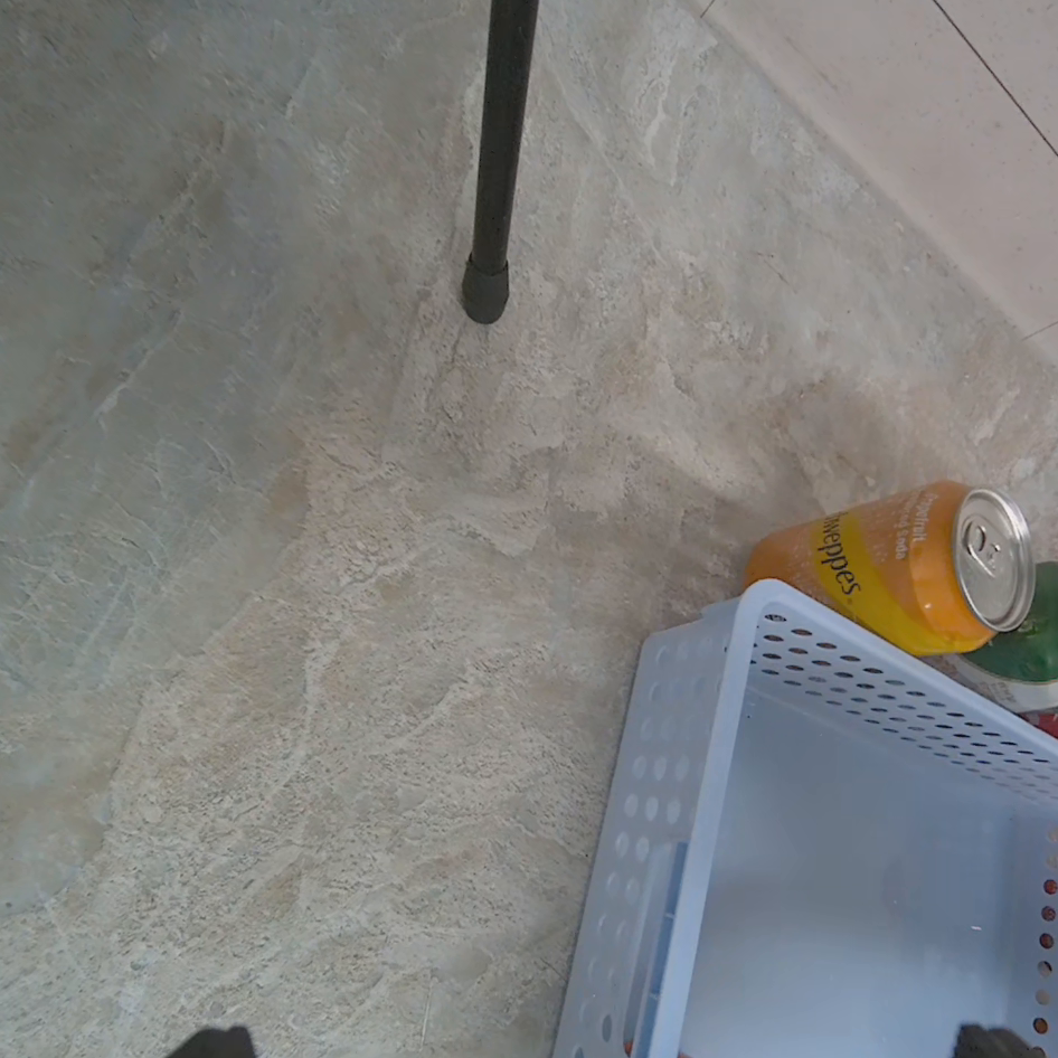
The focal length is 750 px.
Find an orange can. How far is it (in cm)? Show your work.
Pixel: (917, 564)
Endpoints: (871, 502), (916, 654)
Span in pixels = √((916 - 871)² + (654 - 502)²) = 159 px
Real span ≈ 6.0 cm
Distance = focal length · real span / span in pixels = 750 · 6.0 / 159 = 28.3 cm
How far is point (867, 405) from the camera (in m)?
0.434
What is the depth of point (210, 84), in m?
0.261
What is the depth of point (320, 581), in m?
0.264
